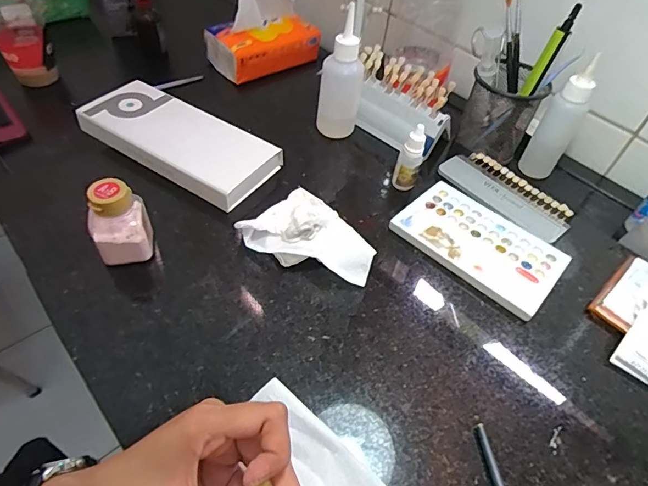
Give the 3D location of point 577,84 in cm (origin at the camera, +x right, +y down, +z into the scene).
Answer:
(27.5, -17.1, 46.2)

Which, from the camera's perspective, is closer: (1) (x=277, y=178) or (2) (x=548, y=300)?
(2) (x=548, y=300)

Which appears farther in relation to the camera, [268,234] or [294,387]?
[268,234]

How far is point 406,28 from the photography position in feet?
1.914

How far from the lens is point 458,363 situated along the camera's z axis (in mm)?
344

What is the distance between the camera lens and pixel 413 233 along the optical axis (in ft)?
1.377

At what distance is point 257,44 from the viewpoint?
2.304 ft

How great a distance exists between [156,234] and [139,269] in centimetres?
4.0

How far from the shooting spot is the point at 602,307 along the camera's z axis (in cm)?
38.1

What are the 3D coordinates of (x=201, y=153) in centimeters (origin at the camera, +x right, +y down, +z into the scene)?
(-12.9, -9.4, 45.0)

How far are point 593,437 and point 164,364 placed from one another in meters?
0.323

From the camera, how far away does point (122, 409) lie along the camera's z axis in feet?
0.982

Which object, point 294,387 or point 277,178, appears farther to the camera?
point 277,178

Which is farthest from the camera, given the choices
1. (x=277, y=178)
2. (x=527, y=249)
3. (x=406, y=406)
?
(x=277, y=178)

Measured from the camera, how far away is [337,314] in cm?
36.4

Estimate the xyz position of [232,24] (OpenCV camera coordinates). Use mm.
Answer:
(-149, -353, 690)

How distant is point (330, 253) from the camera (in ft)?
1.223

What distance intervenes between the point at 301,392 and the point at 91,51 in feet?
2.750

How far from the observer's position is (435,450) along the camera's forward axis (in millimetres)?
298

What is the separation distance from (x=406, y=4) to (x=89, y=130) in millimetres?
425

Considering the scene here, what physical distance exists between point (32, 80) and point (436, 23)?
0.615 meters

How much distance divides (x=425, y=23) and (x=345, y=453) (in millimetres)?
506

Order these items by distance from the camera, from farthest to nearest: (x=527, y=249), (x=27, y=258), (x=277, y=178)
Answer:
(x=277, y=178)
(x=527, y=249)
(x=27, y=258)
